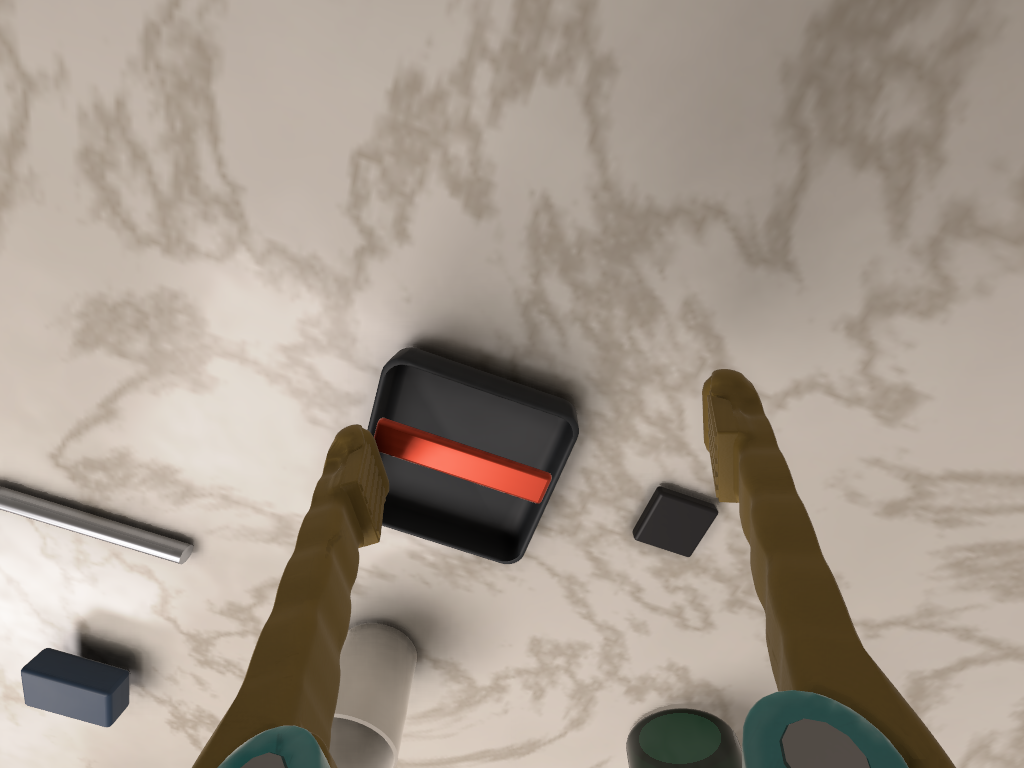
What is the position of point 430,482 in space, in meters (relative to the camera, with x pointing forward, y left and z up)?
(0.242, 0.044, -0.054)

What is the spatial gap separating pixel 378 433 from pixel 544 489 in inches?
2.83

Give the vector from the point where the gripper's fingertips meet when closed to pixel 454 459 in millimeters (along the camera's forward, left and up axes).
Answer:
(6, 33, -11)

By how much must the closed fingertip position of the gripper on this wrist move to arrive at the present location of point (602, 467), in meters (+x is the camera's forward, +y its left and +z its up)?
(0.060, -0.039, -0.025)

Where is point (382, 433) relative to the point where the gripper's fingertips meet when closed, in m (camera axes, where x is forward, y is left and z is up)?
(0.004, 0.062, 0.000)

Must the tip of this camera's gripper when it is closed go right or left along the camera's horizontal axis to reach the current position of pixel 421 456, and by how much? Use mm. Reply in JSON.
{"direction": "left", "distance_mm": 47}

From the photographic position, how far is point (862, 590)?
0.834ft

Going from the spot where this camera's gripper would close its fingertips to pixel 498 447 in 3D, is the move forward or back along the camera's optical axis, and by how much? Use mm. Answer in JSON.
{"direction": "forward", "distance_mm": 56}

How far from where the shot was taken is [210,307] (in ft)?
0.714

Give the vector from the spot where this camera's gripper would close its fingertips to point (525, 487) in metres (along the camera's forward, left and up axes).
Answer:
(0.009, 0.004, -0.023)

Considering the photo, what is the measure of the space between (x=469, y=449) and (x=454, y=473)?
0.042ft

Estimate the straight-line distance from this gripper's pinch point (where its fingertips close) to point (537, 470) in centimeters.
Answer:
1.8

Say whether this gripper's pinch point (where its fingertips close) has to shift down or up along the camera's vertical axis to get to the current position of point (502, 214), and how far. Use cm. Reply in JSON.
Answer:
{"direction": "up", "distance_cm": 9.3}

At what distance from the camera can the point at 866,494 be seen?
0.758 ft

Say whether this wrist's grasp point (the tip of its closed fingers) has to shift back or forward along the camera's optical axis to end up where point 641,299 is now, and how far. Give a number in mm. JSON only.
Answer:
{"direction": "forward", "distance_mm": 27}

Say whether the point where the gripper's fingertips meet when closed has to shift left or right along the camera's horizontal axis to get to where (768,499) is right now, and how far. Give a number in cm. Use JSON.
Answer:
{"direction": "right", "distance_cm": 4.9}

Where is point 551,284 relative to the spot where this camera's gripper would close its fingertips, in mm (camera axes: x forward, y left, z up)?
(27, -9, 65)

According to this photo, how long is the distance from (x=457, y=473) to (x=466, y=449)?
1.2 centimetres

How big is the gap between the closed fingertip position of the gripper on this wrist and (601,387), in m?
0.059

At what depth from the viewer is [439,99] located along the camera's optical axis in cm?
17.8
